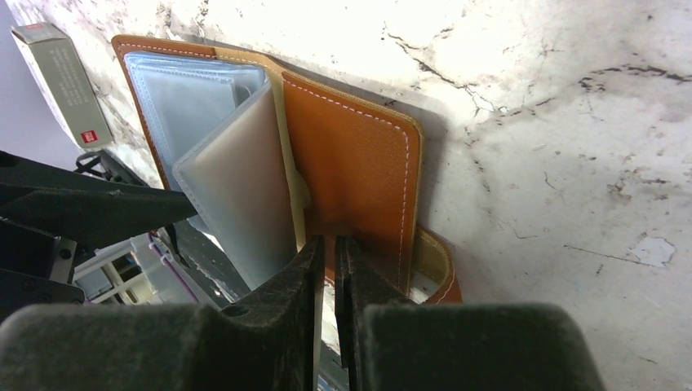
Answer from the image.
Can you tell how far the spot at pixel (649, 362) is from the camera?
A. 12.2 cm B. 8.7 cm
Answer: B
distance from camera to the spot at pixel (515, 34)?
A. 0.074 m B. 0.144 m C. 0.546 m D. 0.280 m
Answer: A
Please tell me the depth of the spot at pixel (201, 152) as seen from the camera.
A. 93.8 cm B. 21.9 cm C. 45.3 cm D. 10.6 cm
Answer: D
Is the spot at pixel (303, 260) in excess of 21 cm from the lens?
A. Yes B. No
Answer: B
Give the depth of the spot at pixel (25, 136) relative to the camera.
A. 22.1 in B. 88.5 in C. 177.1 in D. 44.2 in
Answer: A
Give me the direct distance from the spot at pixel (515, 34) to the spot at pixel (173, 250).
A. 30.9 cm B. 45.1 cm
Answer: B
